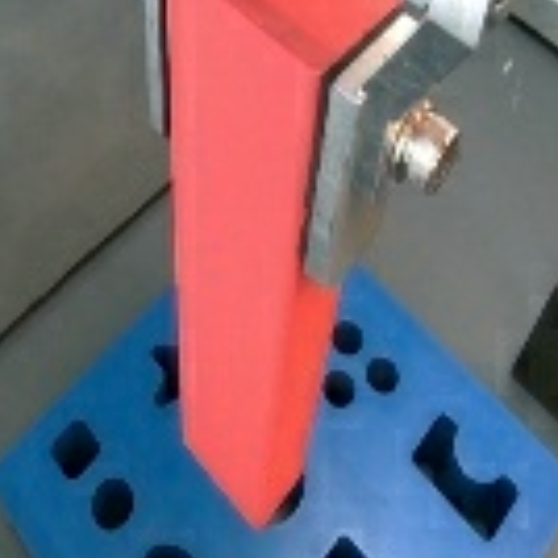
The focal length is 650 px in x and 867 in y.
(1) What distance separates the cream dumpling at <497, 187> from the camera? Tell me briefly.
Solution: No cream dumpling in view, so I can't say.
(2) How far away does the long red rectangular block at <239, 310> sit from the point where this was shot? Tell me briefly.
Solution: That's 16.6 centimeters.
